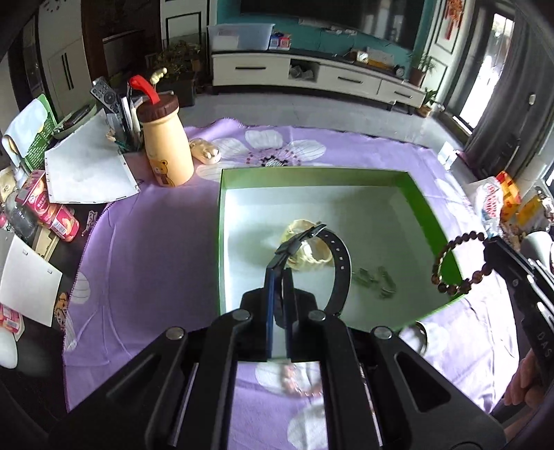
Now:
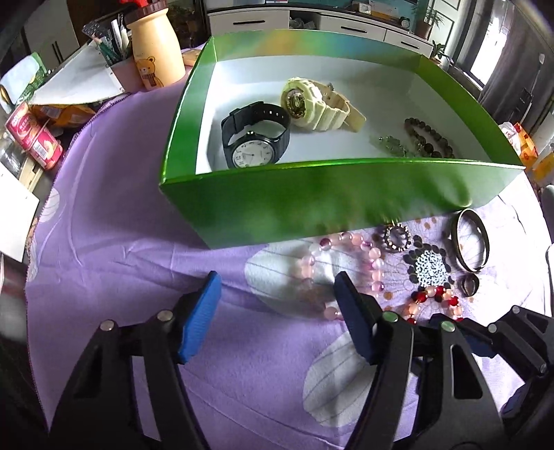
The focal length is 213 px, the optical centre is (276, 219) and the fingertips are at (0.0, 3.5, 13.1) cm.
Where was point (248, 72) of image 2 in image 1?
[250, 194]
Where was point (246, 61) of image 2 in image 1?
[251, 188]
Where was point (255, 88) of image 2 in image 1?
[257, 212]
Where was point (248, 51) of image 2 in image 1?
[253, 181]
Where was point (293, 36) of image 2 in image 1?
[291, 171]
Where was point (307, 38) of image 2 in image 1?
[303, 172]
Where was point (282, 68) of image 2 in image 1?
[281, 193]
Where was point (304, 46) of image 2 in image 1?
[300, 179]
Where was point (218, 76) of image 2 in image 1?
[229, 201]
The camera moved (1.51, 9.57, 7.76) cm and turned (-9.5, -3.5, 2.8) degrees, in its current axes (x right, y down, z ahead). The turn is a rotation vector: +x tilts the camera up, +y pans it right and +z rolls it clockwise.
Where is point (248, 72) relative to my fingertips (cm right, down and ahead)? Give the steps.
Same point in image 1: (250, 194)
Lens distortion: too large to triangulate
Depth by eye ≈ 20.3 cm
Right of the camera ≈ -3.3 cm
Down from the camera ≈ -17.1 cm
From the fingertips = (right, down, depth) - fingertips = (-3.3, -17.1, 20.3) - (0.0, 3.5, 13.1) = (-3.3, -20.6, 7.2) cm
Between the fingers? no
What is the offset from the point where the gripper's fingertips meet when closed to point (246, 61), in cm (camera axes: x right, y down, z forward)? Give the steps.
Same point in image 1: (251, 188)
Lens distortion: too large to triangulate
Depth by eye ≈ 19.0 cm
Right of the camera ≈ -3.4 cm
Down from the camera ≈ -17.9 cm
From the fingertips = (right, down, depth) - fingertips = (-3.4, -17.9, 19.0) - (0.0, 3.5, 13.1) = (-3.4, -21.4, 5.9) cm
Between the fingers? no
